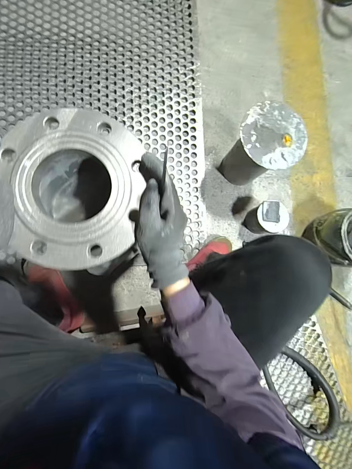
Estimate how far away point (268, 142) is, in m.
0.549
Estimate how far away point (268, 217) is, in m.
0.636
